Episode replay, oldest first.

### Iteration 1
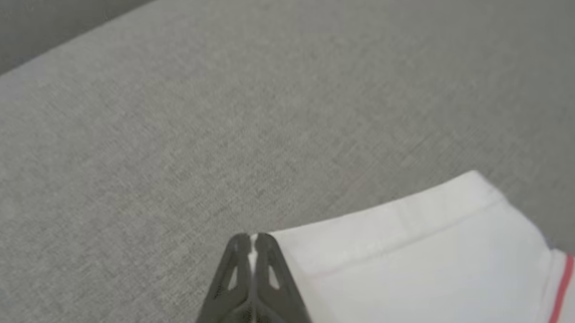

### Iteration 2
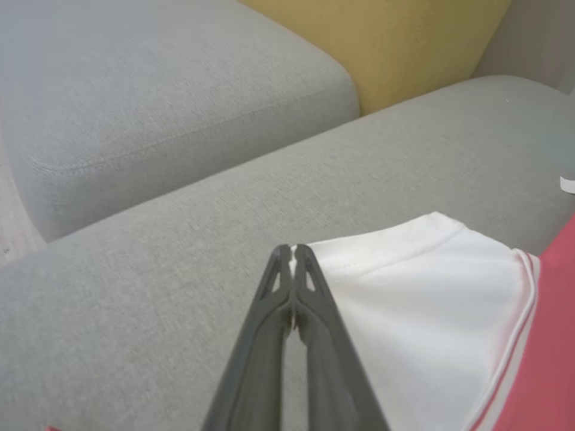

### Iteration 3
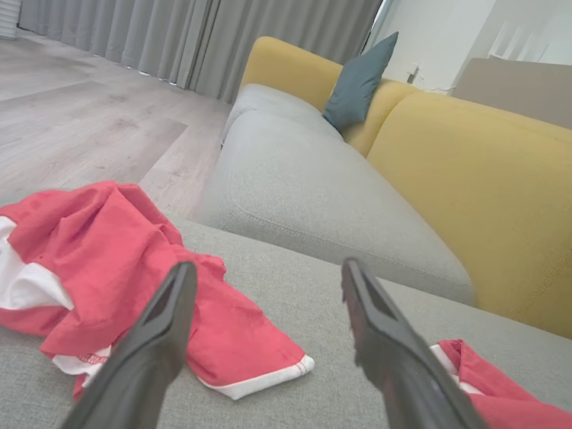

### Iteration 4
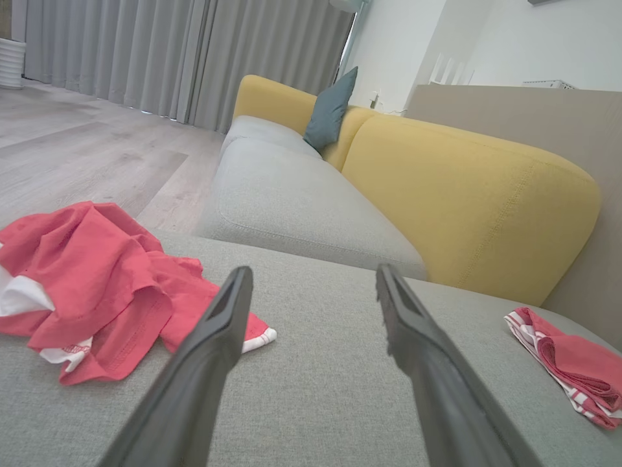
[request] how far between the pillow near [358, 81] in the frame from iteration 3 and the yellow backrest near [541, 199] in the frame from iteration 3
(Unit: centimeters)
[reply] 133.3 centimeters
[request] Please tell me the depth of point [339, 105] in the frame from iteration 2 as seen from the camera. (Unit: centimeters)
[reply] 53.9 centimeters
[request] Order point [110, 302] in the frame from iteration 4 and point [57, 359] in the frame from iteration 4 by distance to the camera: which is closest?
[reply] Point [57, 359] in the frame from iteration 4
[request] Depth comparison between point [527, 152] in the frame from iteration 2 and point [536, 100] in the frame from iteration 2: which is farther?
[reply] Point [536, 100] in the frame from iteration 2
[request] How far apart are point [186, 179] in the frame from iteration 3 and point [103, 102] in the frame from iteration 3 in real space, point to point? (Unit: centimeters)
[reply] 99.5 centimeters
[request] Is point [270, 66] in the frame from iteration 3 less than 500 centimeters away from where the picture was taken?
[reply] Yes
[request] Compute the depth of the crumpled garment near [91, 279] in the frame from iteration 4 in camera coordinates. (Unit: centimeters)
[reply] 24.0 centimeters
